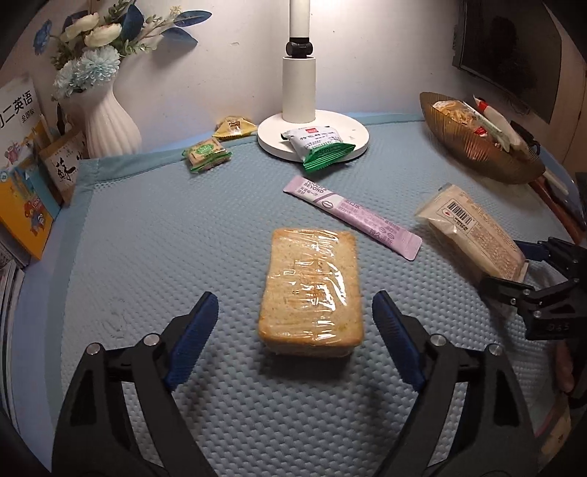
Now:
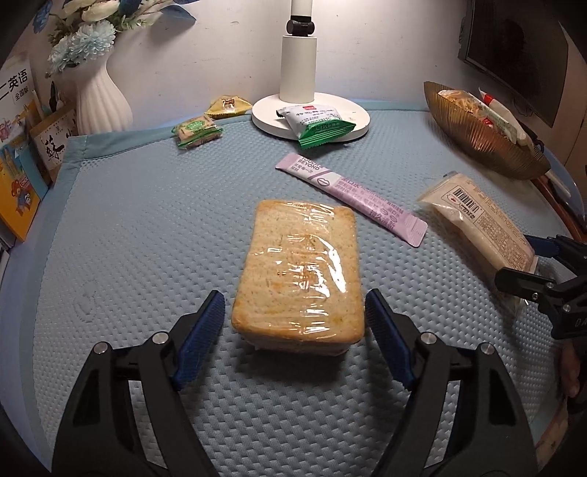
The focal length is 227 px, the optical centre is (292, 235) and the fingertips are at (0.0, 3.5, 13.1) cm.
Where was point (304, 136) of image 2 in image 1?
[308, 160]
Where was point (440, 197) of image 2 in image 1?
[434, 212]
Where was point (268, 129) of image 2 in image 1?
[273, 152]
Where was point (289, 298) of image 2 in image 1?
[303, 312]
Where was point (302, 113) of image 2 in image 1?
[305, 137]
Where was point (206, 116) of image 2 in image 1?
[214, 139]
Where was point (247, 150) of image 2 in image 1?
[256, 174]
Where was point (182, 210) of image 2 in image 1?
[200, 233]
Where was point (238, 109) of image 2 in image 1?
[244, 131]
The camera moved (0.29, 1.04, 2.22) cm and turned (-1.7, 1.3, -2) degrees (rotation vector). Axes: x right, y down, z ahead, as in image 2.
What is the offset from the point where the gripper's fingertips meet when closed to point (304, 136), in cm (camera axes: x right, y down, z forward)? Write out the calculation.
Match in image 1: (308, 160)
Lens distortion: too large to triangulate
Depth ≈ 19.7 cm
Right of the camera ≈ 1.1 cm
Down from the camera ≈ -9.3 cm
From the fingertips = (right, down, depth) − fingertips = (1.1, -9.3, 19.7) − (0.0, 3.5, 13.1) = (1.1, -12.8, 6.6) cm
Would the fingertips close on that exact spot? no
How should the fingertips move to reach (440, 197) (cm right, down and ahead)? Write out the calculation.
Match in image 1: (434, 212)
Lens distortion: too large to triangulate
Depth ≈ 15.5 cm
Right of the camera ≈ 12.0 cm
Down from the camera ≈ -3.1 cm
From the fingertips = (right, down, depth) − fingertips = (12.0, -3.1, 15.5) − (0.0, 3.5, 13.1) = (12.0, -6.6, 2.4) cm
Would the fingertips close on that exact spot? no
